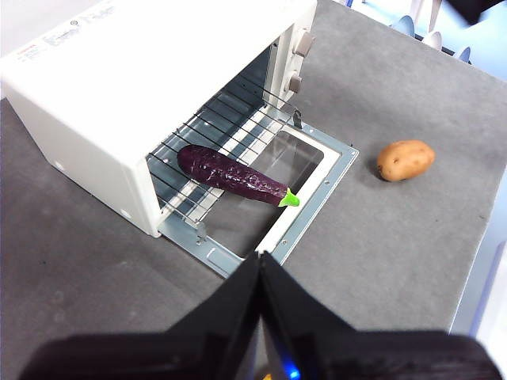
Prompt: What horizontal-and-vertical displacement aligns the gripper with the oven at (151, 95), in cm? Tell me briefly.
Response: Just 11.3 cm to the left and 3.3 cm up.

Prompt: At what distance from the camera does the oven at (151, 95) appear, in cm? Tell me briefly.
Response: Maybe 37.3 cm.

